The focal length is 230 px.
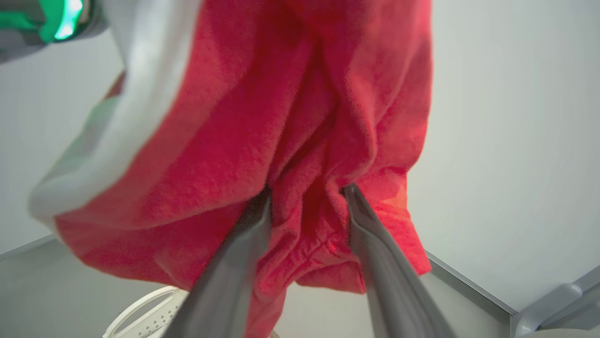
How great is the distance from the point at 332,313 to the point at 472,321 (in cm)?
40.6

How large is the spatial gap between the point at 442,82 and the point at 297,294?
2.020 ft

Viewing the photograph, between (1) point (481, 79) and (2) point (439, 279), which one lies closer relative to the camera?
(1) point (481, 79)

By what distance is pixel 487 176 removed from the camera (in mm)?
524

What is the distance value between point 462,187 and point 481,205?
0.194 feet

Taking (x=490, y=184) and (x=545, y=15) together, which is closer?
(x=545, y=15)

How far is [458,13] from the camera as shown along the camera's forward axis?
45.6 centimetres

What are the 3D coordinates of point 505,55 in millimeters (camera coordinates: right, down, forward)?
(404, -220, 436)

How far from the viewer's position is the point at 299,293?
589 millimetres

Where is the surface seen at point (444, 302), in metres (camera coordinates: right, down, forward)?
(0.407, 0.380, 0.636)

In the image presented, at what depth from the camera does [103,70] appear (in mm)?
472

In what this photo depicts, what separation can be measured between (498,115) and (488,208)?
0.220m

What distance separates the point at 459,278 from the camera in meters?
0.639

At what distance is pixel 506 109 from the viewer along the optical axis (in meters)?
0.464

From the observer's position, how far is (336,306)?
0.583 meters

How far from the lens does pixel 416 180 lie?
626mm

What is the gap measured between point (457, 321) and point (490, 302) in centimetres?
10.5

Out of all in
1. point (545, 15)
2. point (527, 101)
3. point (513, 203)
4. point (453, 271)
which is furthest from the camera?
point (453, 271)

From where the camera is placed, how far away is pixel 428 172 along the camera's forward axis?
1.977 feet

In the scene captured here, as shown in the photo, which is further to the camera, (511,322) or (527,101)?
(511,322)

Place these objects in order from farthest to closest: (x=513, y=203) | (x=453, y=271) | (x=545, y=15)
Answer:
(x=453, y=271)
(x=513, y=203)
(x=545, y=15)

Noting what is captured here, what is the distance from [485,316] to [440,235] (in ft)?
0.917

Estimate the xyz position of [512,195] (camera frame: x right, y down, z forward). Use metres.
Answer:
(0.479, 0.064, 0.504)
